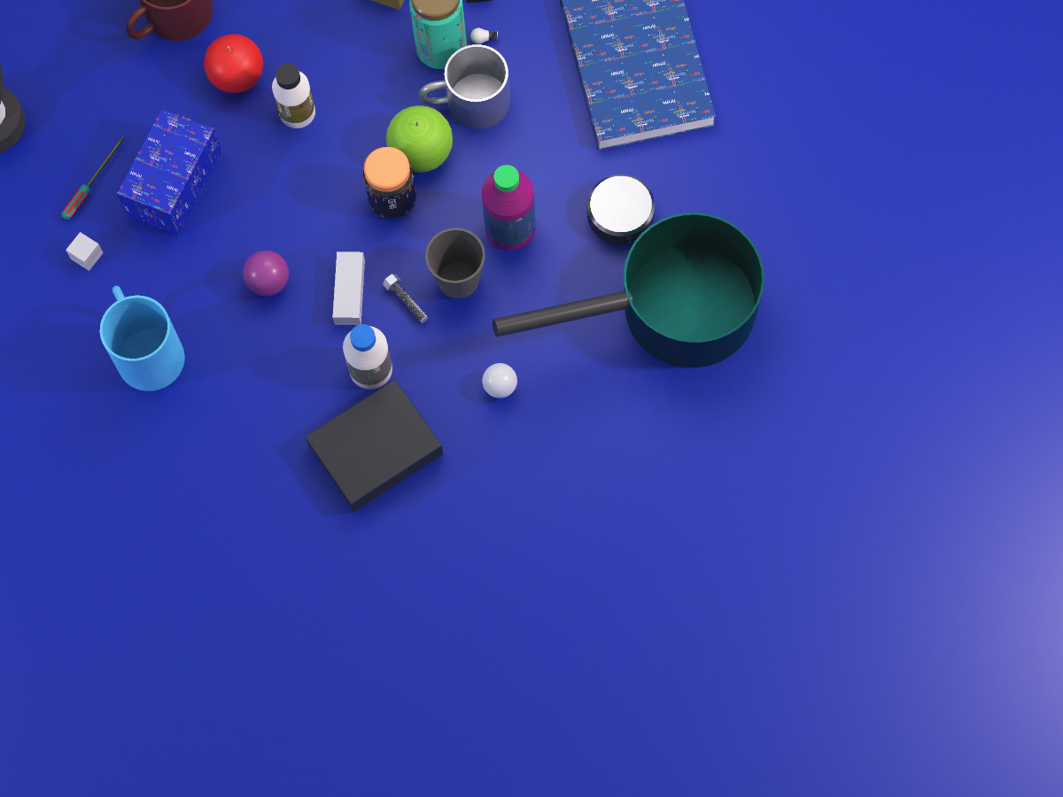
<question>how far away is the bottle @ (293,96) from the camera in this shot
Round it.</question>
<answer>2.9m</answer>
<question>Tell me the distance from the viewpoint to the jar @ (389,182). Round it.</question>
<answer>2.8m</answer>
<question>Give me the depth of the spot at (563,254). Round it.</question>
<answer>2.9m</answer>
